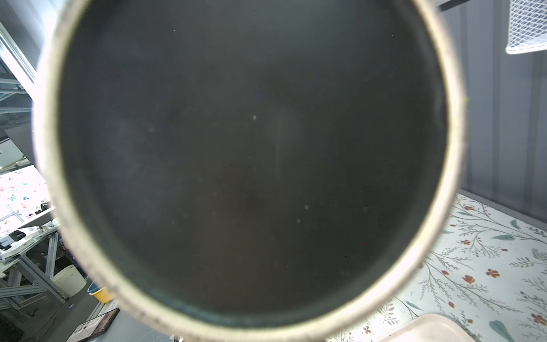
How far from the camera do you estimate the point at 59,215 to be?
33 mm

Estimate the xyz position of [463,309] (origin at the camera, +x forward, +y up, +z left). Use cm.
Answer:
(33.0, -22.7, -34.1)

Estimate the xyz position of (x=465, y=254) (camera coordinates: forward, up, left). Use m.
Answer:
(0.395, -0.167, -0.414)

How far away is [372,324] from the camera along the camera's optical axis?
36.2 cm

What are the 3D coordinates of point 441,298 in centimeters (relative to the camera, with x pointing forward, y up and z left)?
(35.3, -22.4, -32.5)

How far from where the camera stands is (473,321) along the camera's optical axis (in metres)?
0.31

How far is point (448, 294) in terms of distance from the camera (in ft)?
1.16

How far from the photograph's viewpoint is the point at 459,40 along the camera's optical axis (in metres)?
0.41

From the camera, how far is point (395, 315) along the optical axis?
35.9 centimetres

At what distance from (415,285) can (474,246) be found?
151mm

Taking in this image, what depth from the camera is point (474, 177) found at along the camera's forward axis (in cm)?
50.7

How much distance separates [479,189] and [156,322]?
75.7 centimetres

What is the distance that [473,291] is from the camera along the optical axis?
343mm

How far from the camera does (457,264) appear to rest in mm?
387

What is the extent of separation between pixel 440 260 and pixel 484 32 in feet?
1.41

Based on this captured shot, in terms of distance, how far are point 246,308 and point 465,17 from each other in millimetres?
624

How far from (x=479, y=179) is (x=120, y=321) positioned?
114.0 cm
